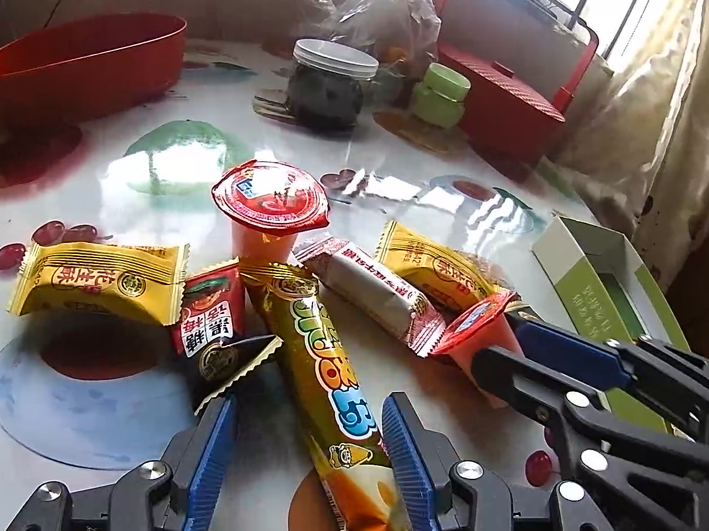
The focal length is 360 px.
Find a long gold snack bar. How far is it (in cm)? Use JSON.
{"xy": [339, 428], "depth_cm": 11.3}
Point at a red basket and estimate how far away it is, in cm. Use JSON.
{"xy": [509, 121], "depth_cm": 32.3}
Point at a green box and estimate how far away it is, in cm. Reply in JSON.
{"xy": [578, 261], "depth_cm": 19.7}
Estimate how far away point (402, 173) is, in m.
0.25
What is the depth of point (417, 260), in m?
0.17
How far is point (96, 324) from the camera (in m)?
0.13
